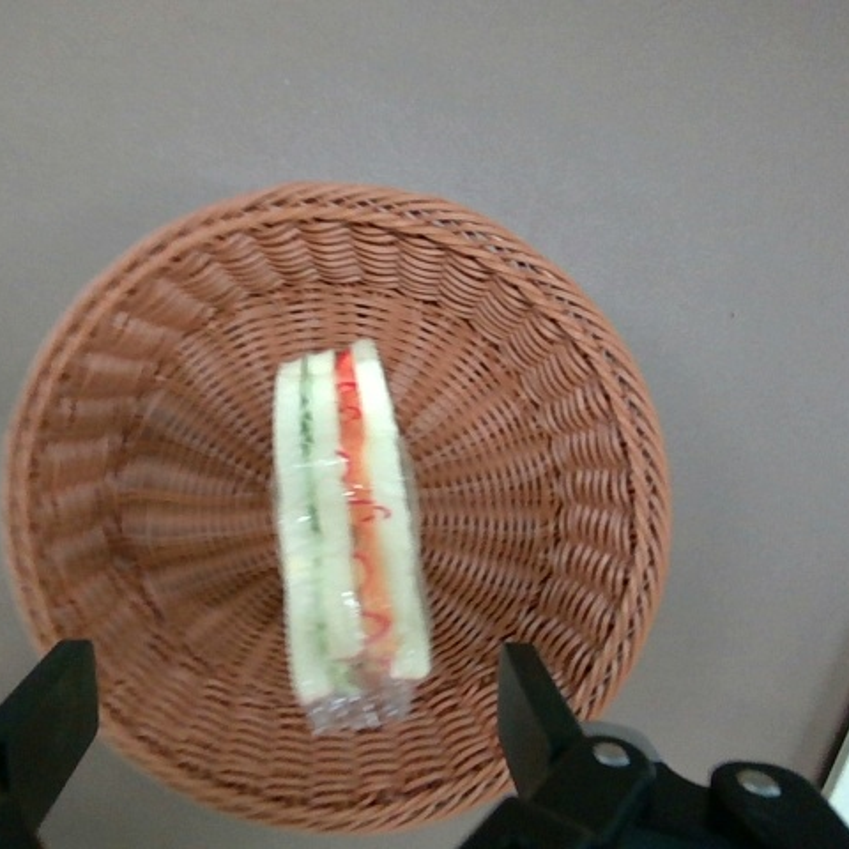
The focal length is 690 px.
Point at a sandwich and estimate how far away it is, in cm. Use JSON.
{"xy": [349, 533], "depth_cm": 25.3}
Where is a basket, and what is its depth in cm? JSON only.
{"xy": [543, 478], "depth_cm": 33.1}
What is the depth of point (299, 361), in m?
0.311
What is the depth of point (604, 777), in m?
0.099
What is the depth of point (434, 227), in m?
0.274
